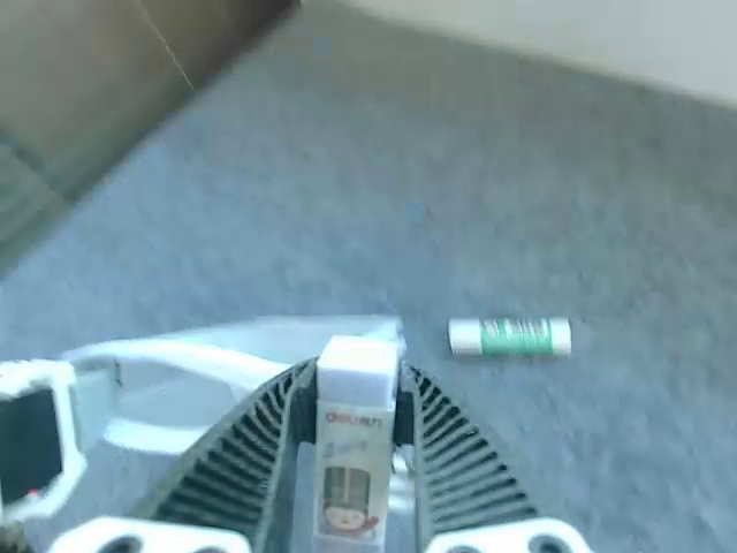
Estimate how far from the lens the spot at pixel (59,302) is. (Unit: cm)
51.5 cm
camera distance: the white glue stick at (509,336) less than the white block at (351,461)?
no
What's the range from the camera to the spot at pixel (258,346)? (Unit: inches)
16.4 in
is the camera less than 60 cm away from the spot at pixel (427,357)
yes
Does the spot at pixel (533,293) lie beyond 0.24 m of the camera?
yes
